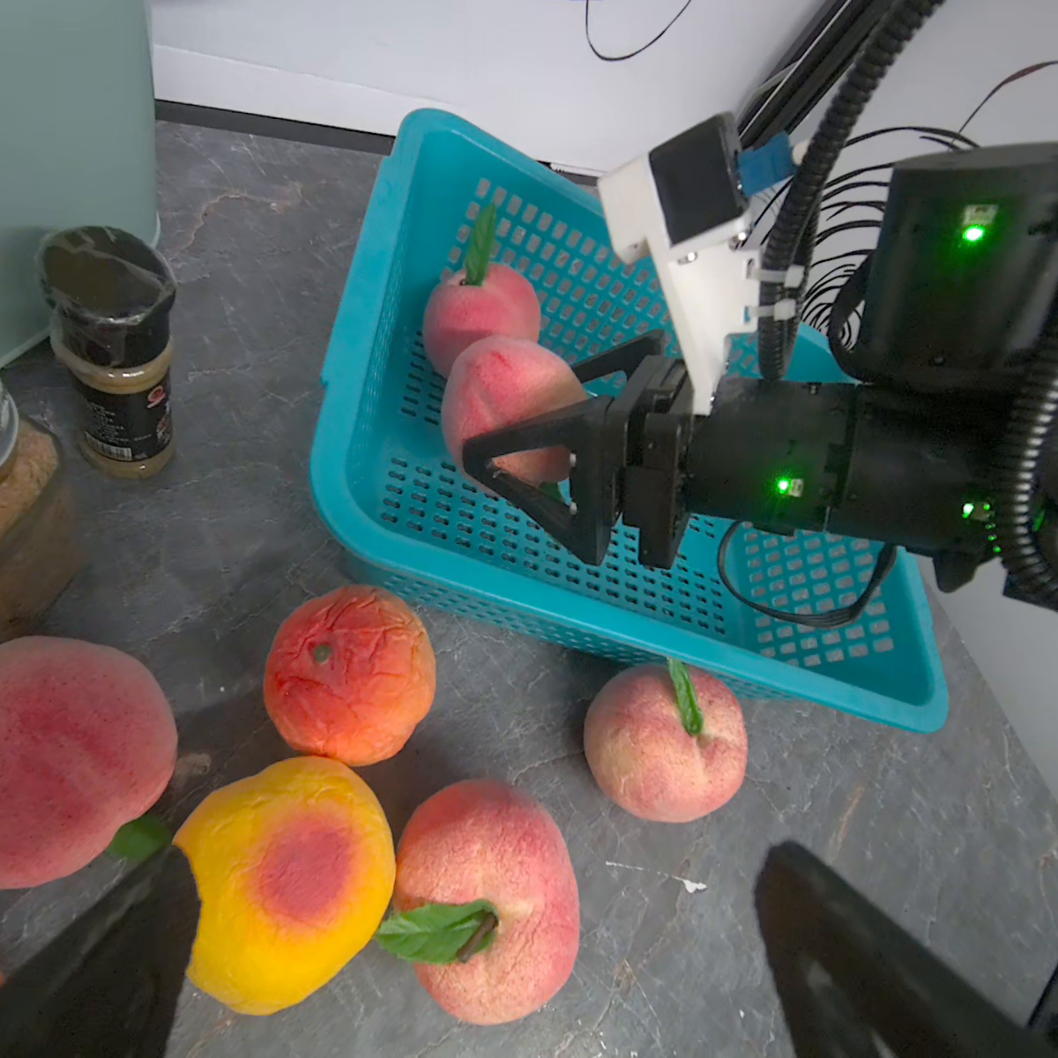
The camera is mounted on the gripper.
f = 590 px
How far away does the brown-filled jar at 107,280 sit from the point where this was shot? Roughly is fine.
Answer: About 20 centimeters
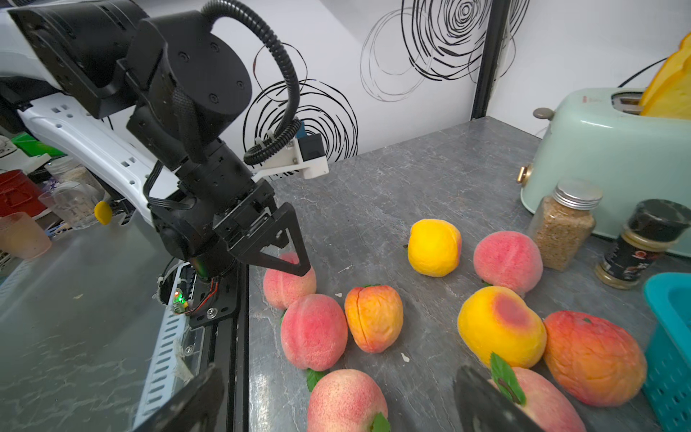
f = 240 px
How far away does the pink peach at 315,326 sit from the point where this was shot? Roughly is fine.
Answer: About 26 centimeters
